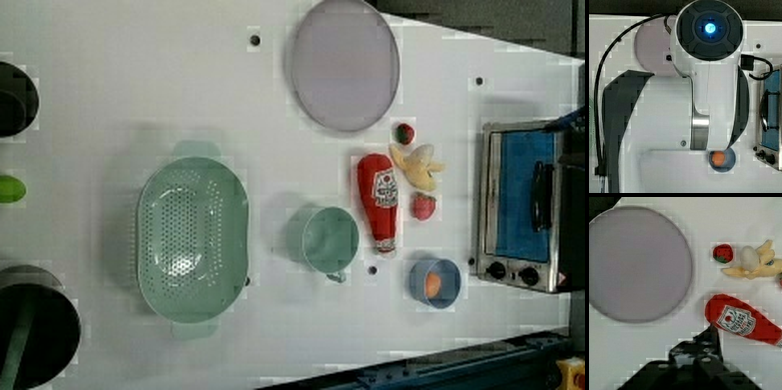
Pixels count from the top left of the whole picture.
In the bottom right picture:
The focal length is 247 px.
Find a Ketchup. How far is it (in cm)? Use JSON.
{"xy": [743, 321], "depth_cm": 51.3}
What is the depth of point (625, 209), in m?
0.504
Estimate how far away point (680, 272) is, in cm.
54.1
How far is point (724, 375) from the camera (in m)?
0.091
